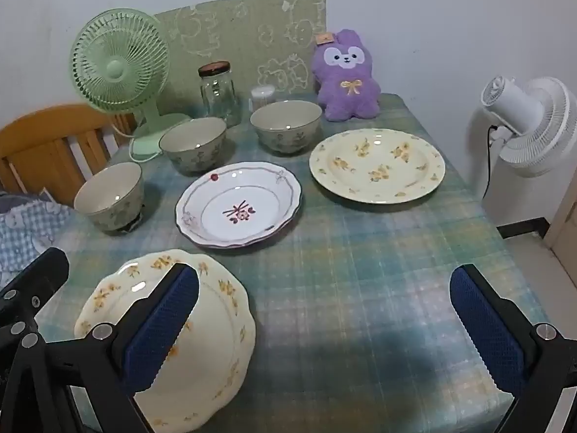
camera proximity the white fan near <540, 116> vs the green fan near <120, 52>	the green fan
closer one (the purple plush toy near <349, 92>, the green plaid cloth near <365, 360>)	the green plaid cloth
gripper opening for the purple plush toy near <349, 92>	0.12 metres
the white red-trimmed plate near <237, 205> depth value	0.42 metres
